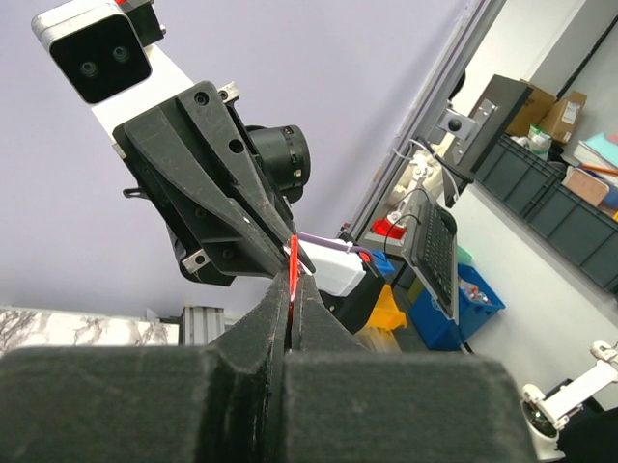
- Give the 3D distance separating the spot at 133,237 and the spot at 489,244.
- About 239cm
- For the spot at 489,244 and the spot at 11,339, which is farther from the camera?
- The spot at 489,244
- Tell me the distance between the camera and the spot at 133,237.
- About 73cm
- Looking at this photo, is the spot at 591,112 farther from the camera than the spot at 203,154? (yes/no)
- Yes
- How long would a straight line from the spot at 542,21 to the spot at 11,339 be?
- About 313cm
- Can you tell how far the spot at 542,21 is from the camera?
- About 244cm
